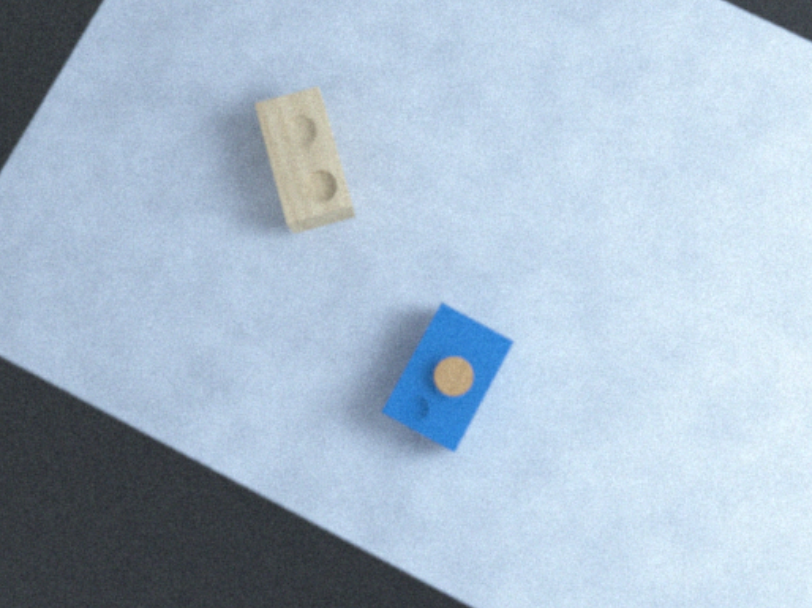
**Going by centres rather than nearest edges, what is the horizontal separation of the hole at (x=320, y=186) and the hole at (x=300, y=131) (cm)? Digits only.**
6.3

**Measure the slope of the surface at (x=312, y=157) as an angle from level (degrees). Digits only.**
0

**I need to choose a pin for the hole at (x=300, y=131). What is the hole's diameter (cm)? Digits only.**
3.5

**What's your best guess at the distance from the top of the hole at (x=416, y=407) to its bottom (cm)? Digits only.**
0.6

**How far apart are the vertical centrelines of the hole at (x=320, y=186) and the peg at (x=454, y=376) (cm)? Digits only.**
23.8

